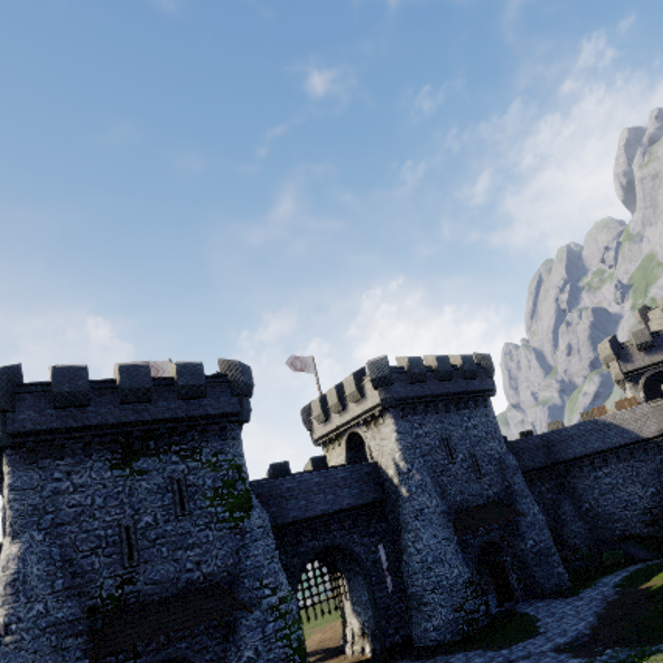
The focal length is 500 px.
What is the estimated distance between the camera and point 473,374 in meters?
35.8

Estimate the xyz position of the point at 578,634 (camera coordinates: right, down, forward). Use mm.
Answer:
(11433, 14032, 20858)

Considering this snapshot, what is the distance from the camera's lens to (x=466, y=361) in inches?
1408

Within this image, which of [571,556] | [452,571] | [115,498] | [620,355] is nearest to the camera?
[115,498]

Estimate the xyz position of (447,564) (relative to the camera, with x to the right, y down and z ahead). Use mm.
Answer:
(6853, 13666, 27585)

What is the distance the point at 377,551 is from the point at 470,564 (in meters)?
5.95

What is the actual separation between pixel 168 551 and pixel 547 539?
2449 cm

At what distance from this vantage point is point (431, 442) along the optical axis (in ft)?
106

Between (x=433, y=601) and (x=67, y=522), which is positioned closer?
(x=67, y=522)

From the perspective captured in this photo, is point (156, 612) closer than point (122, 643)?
No

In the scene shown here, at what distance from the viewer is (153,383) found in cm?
2513

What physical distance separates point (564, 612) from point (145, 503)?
73.5 feet

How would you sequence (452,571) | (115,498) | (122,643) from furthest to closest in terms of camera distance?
1. (452,571)
2. (115,498)
3. (122,643)

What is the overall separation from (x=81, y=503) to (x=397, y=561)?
18882 millimetres

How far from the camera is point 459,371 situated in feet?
117

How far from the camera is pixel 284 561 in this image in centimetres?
2783

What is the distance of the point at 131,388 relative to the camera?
79.1 ft

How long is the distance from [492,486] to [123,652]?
2360 centimetres

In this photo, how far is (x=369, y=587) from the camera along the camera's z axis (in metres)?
29.2

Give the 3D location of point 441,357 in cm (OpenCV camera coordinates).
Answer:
(796, 191, 3472)

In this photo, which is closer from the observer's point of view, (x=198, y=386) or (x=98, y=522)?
(x=98, y=522)

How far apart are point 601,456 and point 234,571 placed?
29.5 m

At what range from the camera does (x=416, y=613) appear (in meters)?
28.1
